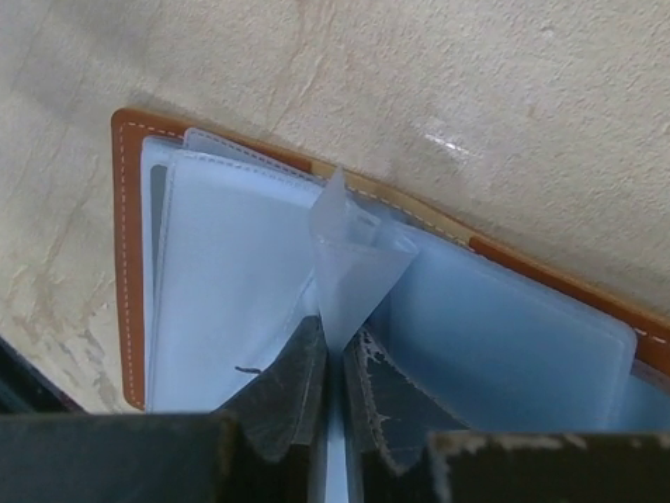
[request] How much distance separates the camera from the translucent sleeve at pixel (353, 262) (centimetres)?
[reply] That's 13.3 centimetres.
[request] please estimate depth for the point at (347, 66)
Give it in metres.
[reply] 0.129 metres, roughly.
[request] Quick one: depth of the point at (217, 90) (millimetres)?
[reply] Roughly 149 millimetres from the viewpoint.
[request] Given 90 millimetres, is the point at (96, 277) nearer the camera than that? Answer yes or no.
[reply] no
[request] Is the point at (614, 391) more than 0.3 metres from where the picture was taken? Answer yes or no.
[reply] no
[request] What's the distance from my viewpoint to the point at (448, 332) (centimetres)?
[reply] It's roughly 12.6 centimetres from the lens.
